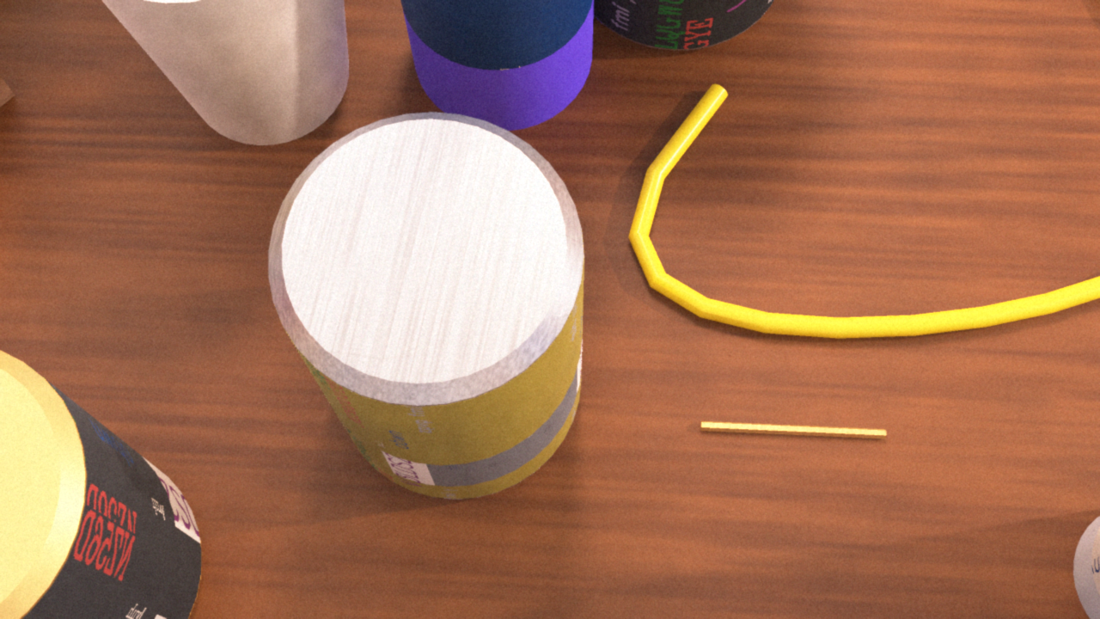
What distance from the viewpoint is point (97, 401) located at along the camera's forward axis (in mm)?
419

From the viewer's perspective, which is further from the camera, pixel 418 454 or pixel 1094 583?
pixel 1094 583

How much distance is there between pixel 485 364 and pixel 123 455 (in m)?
0.103

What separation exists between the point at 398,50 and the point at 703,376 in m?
0.151

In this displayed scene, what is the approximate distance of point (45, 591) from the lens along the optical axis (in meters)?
0.294

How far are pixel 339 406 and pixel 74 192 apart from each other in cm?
15.9

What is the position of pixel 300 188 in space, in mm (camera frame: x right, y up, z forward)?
(-59, 28, 322)

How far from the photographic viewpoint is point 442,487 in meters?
0.387

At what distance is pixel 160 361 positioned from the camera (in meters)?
0.423

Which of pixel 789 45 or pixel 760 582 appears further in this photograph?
pixel 789 45

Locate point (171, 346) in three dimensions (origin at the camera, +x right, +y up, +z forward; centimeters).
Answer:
(-11.8, -1.1, 42.5)

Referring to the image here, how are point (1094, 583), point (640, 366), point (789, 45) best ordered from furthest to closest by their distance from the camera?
point (789, 45) > point (640, 366) > point (1094, 583)

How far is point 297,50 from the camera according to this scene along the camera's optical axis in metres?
0.395

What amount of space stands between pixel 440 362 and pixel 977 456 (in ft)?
0.614

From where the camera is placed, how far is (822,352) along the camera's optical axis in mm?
421

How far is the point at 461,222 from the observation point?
31.8 cm

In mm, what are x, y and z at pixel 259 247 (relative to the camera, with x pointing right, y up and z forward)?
(-93, 20, 435)

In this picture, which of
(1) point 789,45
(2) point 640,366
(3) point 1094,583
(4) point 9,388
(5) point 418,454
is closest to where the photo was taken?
(4) point 9,388

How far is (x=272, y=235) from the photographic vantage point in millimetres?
321

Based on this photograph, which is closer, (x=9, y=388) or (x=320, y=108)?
(x=9, y=388)

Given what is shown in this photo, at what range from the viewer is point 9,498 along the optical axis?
0.297 metres

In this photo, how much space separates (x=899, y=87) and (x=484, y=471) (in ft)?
0.637

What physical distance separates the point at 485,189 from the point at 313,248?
0.042m
